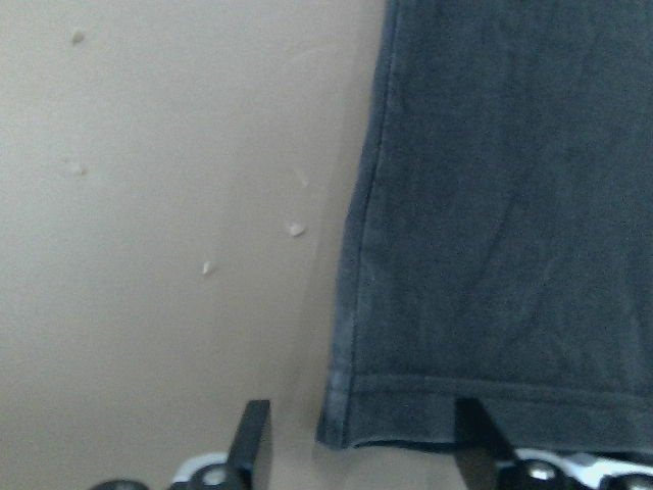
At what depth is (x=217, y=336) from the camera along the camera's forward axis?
0.554ft

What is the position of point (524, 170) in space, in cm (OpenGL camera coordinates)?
(8.1, 3.1, -19.5)

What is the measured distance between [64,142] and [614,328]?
0.218 metres

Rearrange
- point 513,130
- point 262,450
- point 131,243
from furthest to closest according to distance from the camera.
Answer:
point 513,130 → point 131,243 → point 262,450

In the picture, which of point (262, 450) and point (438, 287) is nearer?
point (262, 450)

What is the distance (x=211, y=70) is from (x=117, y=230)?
68 millimetres

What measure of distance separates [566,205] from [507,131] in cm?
3.9

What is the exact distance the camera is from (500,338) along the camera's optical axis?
0.180m

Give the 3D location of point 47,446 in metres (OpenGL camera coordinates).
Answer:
(-0.092, -0.065, -0.155)

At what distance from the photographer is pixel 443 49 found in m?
0.196

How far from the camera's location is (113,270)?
164 mm

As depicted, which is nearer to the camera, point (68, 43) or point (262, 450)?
point (262, 450)

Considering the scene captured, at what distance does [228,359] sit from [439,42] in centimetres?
15.1

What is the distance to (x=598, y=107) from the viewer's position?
0.666 feet

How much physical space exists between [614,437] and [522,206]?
93 mm

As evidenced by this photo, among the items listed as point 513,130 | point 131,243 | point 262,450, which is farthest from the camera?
point 513,130

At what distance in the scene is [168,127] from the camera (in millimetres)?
172

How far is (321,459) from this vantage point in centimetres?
17.2

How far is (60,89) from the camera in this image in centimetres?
16.7

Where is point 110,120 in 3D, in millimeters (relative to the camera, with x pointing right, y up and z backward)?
(-77, 45, -169)

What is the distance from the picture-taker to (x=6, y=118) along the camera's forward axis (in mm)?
162

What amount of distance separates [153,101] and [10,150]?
5.1 cm

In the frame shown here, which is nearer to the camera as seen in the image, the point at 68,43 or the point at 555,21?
the point at 68,43
